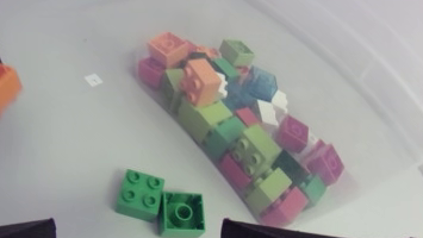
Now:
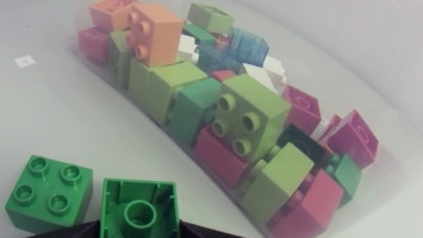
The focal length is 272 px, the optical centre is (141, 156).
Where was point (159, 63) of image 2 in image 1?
[202, 104]
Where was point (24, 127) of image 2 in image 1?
[105, 141]
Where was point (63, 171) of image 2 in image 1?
[150, 182]
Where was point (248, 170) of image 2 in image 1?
[251, 183]
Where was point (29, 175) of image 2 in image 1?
[129, 183]
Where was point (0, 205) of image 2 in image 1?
[103, 200]
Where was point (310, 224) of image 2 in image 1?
[282, 219]
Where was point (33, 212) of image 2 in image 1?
[135, 205]
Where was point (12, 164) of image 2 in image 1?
[103, 169]
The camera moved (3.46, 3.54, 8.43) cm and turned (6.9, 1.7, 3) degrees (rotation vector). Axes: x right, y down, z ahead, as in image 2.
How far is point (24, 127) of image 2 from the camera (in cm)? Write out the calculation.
Same point in image 1: (105, 141)
Lens distortion: too large to triangulate
Depth by eye ≈ 16.0 cm
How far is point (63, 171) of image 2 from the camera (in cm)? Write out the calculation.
Same point in image 1: (150, 182)
Lens distortion: small
With the camera's turn undone = (150, 182) rotated by (-6.9, -1.7, -3) degrees = (144, 215)
Shift in x = 144 − 63 = 81 px
Pixels from centre = 144 − 141 = 3 px
Depth = (focal length × move right − pixels from centre × move ahead) ÷ shift = (272 × 3.46 − 3 × 8.43) ÷ 81 = (941.12 − 25.29) ÷ 81 = 915.83 ÷ 81 = 11.3 cm
